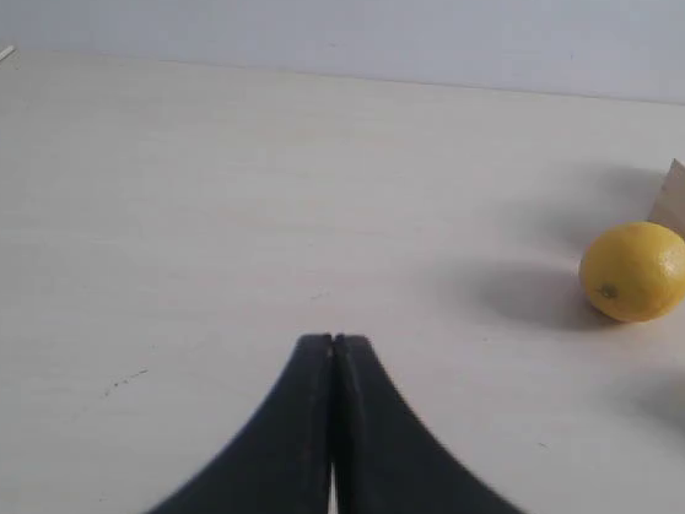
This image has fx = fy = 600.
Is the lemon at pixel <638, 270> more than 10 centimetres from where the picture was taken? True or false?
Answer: true
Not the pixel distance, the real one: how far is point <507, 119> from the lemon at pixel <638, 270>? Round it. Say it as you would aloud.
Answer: twenty-nine centimetres
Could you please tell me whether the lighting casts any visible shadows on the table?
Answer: Yes, soft shadows
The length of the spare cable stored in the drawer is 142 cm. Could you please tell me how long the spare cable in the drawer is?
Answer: 142 cm
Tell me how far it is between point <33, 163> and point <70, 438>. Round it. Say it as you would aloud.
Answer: twenty-seven centimetres
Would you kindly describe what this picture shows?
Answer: A dark gripper points across a pale, lightly marked tabletop, with a rounded yellow fruit and part of a tan object near the right edge.
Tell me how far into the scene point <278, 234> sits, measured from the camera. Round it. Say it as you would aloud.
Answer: forty-three centimetres
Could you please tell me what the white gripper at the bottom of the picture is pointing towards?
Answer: The gripper is actually dark, nearly black, and it points towards an empty part of the tabletop.
